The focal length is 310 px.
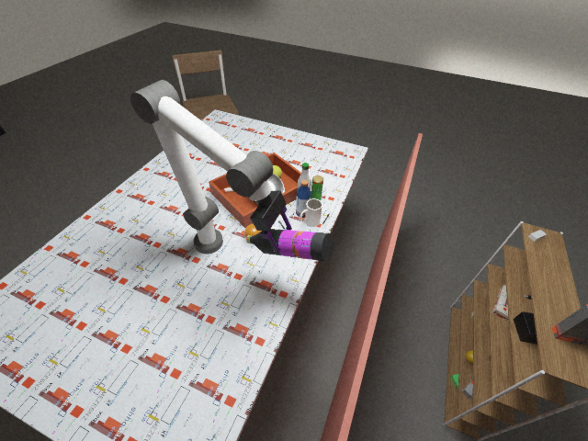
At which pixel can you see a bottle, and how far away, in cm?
[302, 197], 136.7 cm

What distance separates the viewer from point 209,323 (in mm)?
1088

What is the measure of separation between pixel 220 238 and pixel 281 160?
565mm

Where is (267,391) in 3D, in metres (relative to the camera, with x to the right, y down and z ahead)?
(-0.140, 0.914, 1.660)

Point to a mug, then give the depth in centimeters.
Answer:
(310,214), 136.3 centimeters

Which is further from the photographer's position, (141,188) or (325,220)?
(141,188)

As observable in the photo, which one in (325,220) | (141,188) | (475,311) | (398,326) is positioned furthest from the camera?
(398,326)

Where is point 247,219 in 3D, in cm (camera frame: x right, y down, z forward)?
(-20.5, -0.6, 137.3)

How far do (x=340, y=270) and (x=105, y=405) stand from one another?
1.58m

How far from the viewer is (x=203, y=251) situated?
1277mm

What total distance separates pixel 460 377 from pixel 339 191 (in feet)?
3.70

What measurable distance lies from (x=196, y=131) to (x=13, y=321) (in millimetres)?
940

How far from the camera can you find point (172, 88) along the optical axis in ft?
2.96

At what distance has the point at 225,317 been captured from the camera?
3.630ft

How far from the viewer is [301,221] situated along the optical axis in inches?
54.85

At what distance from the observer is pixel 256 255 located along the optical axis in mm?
1296

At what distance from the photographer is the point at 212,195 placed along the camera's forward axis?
1541 mm

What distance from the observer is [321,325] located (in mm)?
1922

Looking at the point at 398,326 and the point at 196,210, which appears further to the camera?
the point at 398,326
